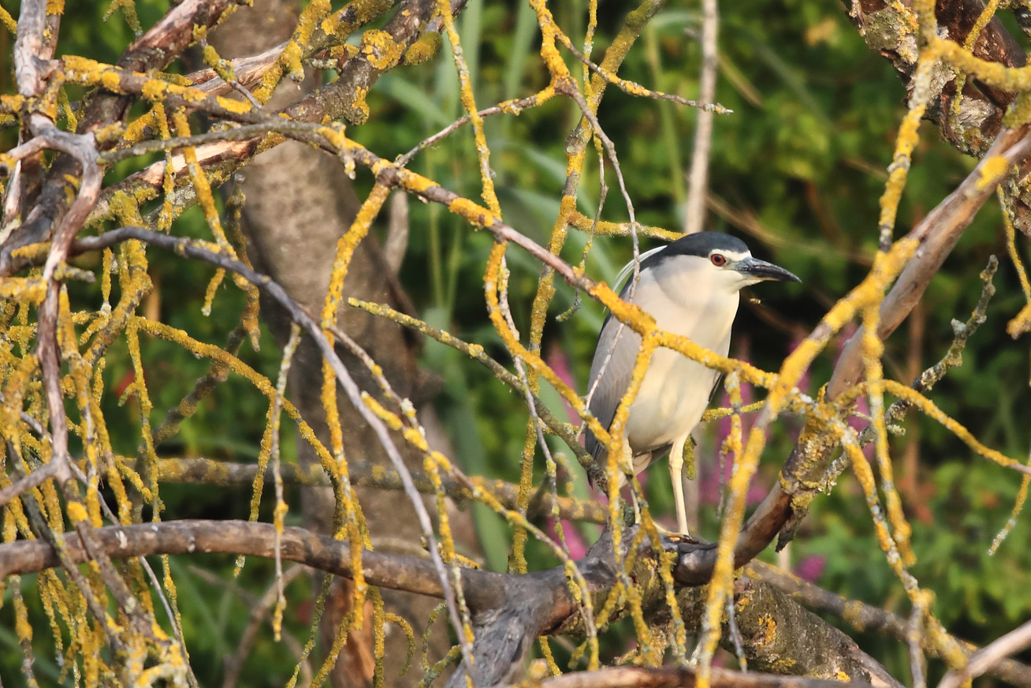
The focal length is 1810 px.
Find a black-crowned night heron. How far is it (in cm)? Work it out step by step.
Location: (671, 377)
Edge pixels: (623, 472), (716, 234)
Size in the image = √((716 − 623)² + (472 − 234)²) = 256 px
Actual size ≈ 36.0 cm
Depth = focal length × actual size / size in the image = 1810 × 36.0 / 256 = 254.5 cm
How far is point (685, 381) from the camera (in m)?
2.550
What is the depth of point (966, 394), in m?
3.568
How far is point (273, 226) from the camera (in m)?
2.483
